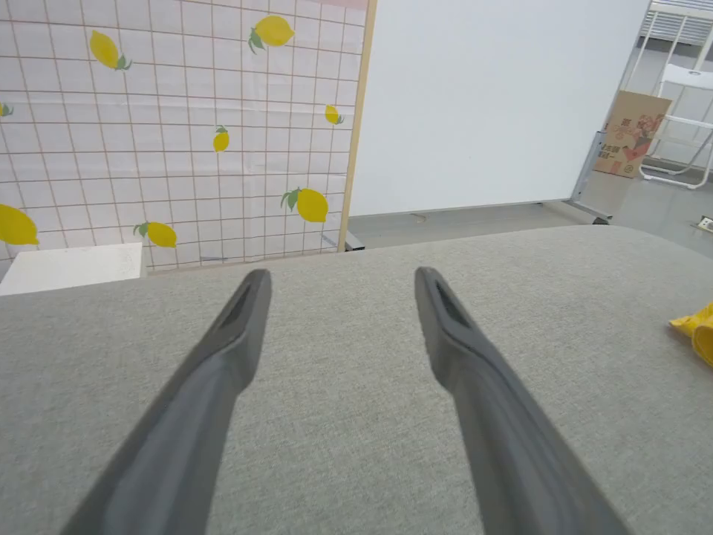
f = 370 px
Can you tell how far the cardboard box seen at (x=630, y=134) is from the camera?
It's about 2.271 m away.
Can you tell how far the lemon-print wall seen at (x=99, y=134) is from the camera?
It's about 0.594 m away.
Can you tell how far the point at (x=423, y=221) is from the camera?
It's about 1.373 m away.
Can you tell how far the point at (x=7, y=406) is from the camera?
It's about 0.168 m away.
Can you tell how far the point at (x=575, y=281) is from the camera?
It's about 0.367 m away.
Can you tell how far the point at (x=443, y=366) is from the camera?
It's about 0.088 m away.
